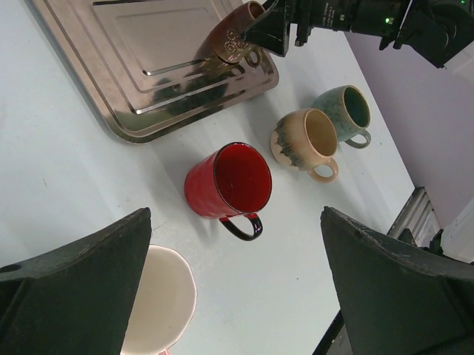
Query: Ranking the objects by how close they appear to the image's bottom edge, closest first, does the red mug @ (229, 185) rank above the tan mug @ (226, 42)?
Result: yes
Query: Is the tray @ (145, 64) more or less of a hazard to an arm working on the left side of the view than to one on the right?
Result: more
